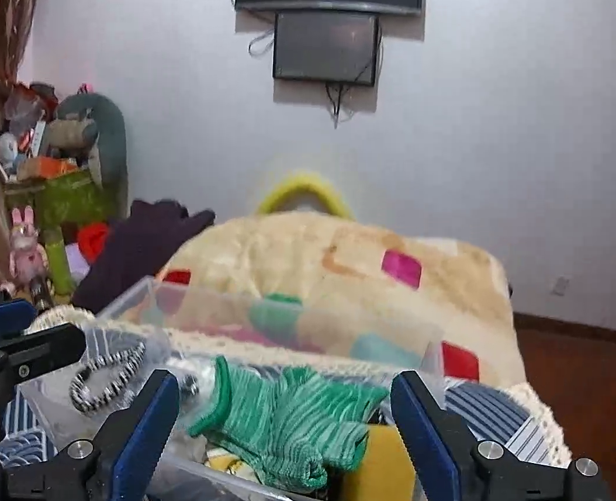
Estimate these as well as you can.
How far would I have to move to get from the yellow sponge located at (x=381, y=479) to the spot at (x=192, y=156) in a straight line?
I'd say 1603 mm.
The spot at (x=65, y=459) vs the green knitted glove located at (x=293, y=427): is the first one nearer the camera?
yes
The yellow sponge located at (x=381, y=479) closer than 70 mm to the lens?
no
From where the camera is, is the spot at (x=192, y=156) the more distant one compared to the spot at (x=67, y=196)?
yes
